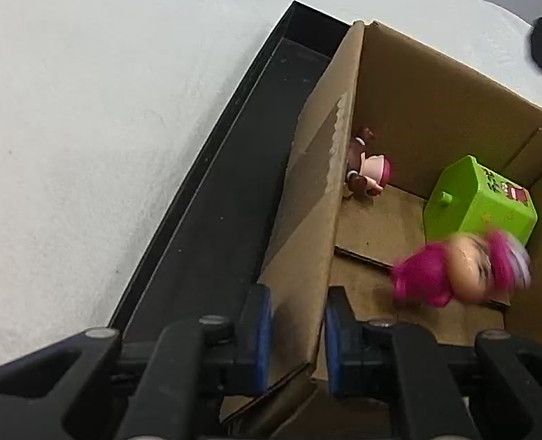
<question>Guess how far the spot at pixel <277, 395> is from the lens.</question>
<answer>Somewhere near 15 centimetres.</answer>
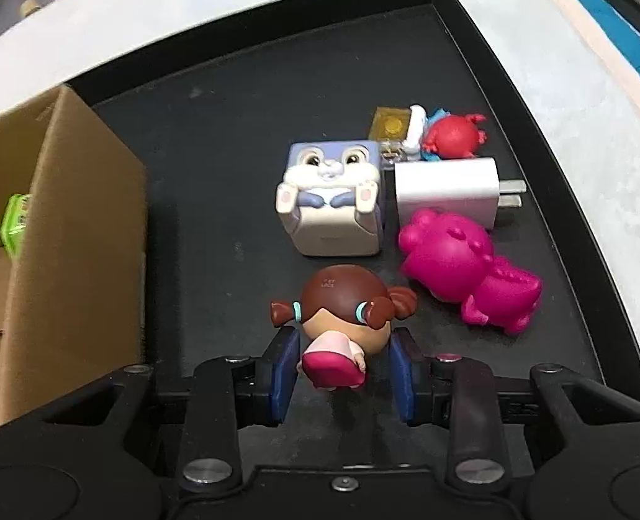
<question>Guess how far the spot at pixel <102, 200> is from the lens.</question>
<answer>Somewhere near 20 centimetres.</answer>
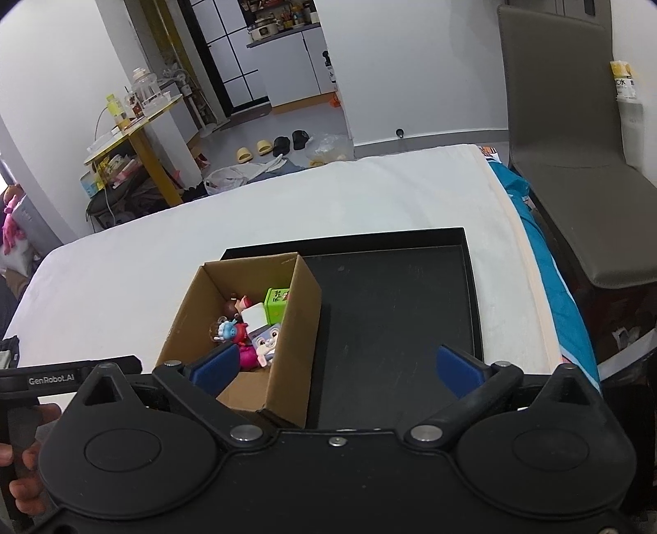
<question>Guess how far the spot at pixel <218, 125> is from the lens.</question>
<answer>Somewhere near 307 centimetres.</answer>
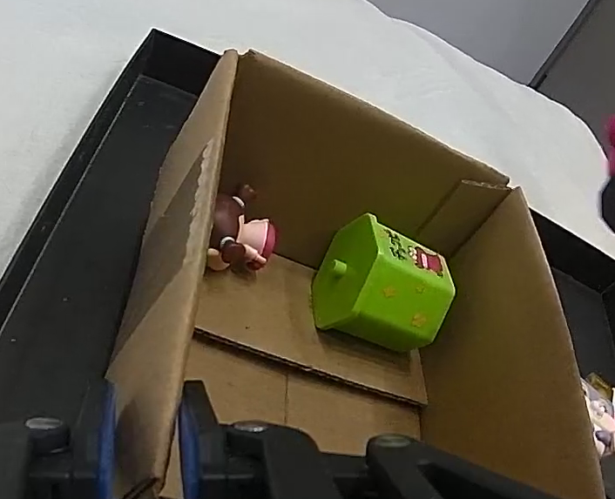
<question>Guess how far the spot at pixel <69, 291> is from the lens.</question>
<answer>Somewhere near 27 centimetres.</answer>
